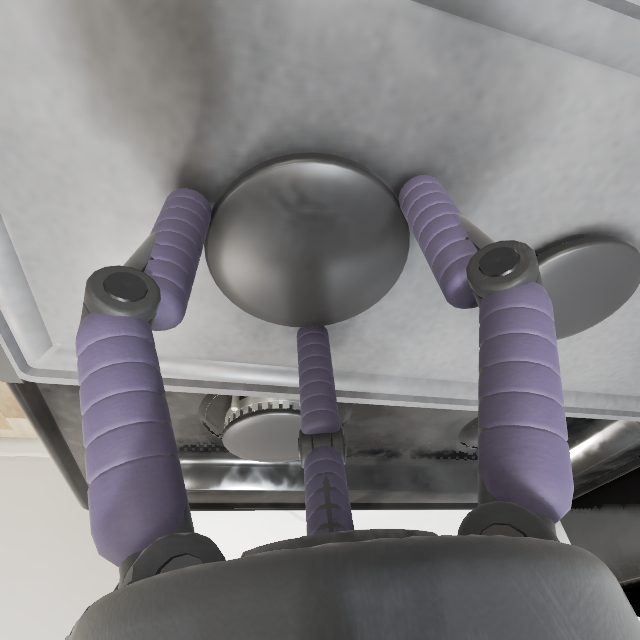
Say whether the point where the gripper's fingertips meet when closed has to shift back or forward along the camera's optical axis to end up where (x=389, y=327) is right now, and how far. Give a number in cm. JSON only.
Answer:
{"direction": "forward", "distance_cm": 4.5}

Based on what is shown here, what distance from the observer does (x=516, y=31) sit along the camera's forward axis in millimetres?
94

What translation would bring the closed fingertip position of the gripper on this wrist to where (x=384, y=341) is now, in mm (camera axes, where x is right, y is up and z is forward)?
(35, -28, 52)

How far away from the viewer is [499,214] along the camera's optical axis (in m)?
0.13

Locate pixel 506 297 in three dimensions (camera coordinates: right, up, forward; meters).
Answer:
(0.037, 0.004, 0.075)

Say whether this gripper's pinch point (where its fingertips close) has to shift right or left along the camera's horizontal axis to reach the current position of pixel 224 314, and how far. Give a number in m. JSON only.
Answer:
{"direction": "left", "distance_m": 0.037}

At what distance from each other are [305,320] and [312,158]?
0.07 metres

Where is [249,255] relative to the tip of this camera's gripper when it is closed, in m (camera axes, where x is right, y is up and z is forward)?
(-0.020, 0.004, -0.003)

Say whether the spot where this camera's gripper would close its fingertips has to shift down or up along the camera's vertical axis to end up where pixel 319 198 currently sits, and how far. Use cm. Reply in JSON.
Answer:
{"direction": "up", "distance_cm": 1.9}

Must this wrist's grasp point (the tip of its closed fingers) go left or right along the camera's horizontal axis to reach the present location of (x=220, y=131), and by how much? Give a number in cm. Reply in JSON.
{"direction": "left", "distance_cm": 2.5}

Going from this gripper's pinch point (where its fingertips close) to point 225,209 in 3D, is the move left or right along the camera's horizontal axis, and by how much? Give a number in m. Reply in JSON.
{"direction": "left", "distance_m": 0.025}

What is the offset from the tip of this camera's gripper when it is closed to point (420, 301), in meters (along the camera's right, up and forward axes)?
(0.047, -0.009, 0.034)

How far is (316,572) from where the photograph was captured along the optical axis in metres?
0.03

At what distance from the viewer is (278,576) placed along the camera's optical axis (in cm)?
3.4

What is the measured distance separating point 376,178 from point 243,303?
0.07 metres

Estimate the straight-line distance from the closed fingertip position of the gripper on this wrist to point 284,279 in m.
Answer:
0.01

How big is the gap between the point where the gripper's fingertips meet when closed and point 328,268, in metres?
0.007

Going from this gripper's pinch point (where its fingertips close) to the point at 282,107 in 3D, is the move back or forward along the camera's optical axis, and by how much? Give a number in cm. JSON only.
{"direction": "back", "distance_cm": 2.5}

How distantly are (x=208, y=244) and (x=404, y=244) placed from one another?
0.218 feet

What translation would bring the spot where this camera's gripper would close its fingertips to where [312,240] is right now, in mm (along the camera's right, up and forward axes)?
(1, 9, -5)
